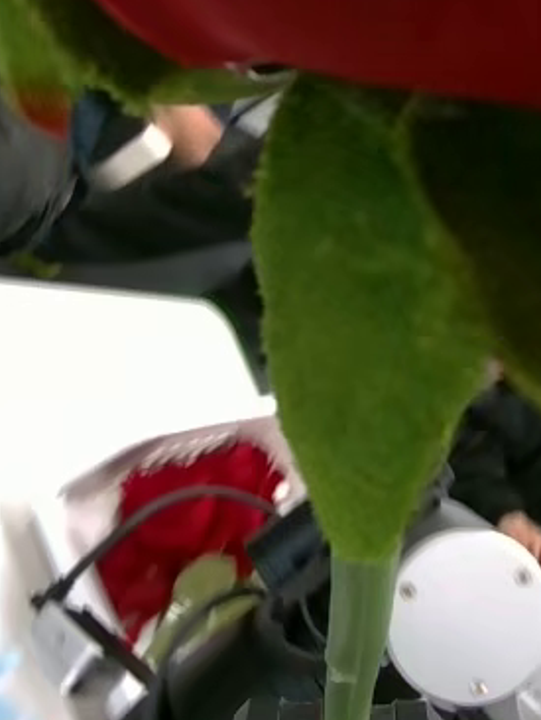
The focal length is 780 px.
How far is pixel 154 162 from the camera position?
44.71 inches

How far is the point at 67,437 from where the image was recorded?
26.65 inches

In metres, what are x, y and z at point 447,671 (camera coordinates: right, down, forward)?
(0.069, 0.121, 0.297)

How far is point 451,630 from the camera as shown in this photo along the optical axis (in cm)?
29.7

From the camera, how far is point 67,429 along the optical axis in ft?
2.233

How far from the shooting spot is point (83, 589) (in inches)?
22.28

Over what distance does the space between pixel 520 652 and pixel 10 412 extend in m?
0.463

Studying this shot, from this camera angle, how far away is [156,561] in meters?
0.573

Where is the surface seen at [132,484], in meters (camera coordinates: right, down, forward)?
(-0.109, 0.100, 0.634)

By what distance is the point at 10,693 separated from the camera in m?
0.524

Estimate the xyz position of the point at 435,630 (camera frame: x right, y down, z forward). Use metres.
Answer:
(0.064, 0.105, 0.298)

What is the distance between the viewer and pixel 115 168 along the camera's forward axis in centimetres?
109.6

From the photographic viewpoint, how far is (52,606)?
15.06 inches
